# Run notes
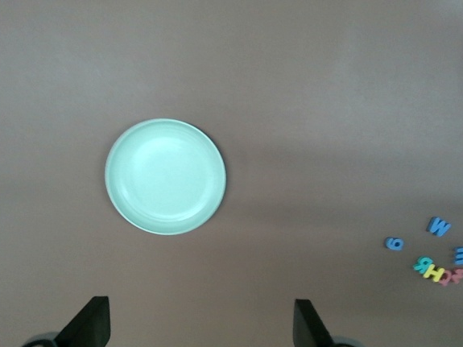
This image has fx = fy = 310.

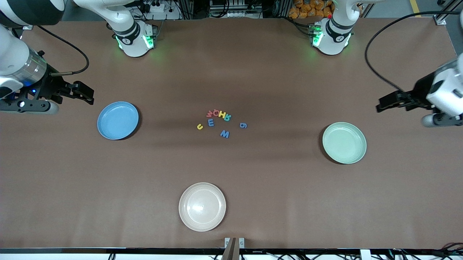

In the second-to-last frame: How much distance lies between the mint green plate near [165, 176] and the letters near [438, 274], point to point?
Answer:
That's roughly 594 mm.
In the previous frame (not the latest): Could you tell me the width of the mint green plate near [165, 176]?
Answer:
My estimate is 202 mm.
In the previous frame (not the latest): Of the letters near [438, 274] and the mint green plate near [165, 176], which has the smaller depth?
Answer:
It's the mint green plate.
